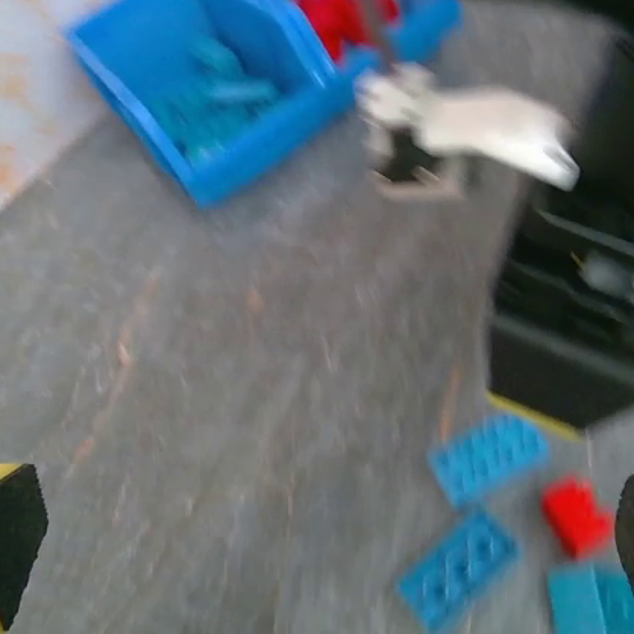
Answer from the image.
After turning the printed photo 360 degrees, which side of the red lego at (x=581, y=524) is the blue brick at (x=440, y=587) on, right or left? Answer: left
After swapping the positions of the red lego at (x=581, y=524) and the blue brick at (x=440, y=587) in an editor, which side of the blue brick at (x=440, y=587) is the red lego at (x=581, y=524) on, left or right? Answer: left
